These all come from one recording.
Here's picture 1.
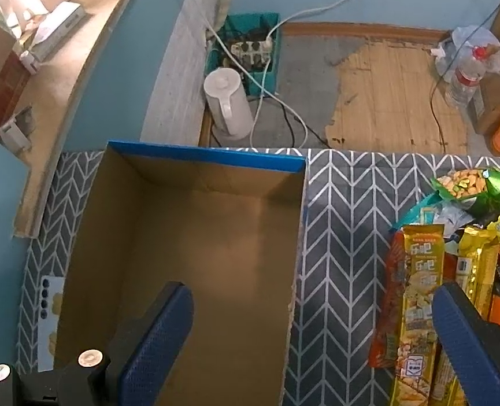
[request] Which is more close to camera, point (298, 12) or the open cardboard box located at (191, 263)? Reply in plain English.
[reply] That's the open cardboard box located at (191, 263).
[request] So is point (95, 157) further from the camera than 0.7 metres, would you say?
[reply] No
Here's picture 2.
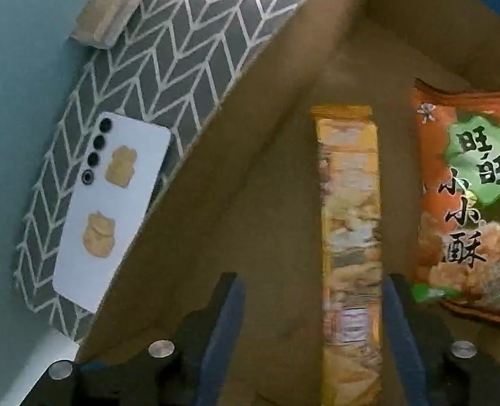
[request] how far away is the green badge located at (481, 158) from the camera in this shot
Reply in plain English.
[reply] Approximately 0.183 metres.
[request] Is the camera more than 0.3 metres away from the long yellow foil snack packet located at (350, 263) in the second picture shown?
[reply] No
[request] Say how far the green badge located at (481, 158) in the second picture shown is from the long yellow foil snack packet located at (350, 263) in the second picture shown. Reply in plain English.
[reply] Around 0.106 metres, point to point.
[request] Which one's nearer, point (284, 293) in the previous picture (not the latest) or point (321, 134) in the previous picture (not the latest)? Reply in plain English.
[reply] Closer: point (284, 293) in the previous picture (not the latest)
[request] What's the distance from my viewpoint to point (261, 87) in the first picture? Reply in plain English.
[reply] It's about 1.201 metres away.
